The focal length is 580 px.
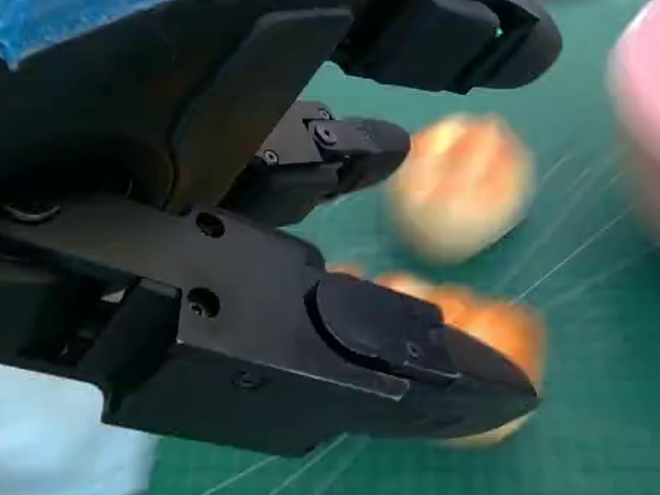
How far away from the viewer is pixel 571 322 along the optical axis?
0.285m

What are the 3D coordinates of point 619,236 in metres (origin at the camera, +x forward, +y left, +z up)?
(0.318, -0.160, 0.006)

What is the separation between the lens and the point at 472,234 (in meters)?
0.300

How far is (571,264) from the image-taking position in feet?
1.015

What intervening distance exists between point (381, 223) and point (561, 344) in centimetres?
12.3

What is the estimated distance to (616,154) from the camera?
0.363 metres

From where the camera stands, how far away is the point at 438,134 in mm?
313

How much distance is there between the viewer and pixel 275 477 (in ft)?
0.829

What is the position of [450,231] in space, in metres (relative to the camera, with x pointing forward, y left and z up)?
(0.298, -0.062, 0.008)

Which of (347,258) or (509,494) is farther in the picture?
(347,258)

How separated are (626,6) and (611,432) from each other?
391 mm

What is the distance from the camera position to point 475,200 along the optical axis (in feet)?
0.974

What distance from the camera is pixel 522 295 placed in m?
0.299

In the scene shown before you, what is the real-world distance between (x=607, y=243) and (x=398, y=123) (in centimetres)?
16.6

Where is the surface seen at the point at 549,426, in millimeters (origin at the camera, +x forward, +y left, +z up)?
(252, -96, -78)

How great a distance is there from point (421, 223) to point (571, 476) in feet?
0.444

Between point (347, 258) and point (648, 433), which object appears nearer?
point (648, 433)

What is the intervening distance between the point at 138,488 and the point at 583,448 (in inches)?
7.60

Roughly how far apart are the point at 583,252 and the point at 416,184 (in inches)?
3.92

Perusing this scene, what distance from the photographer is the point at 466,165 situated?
301 mm
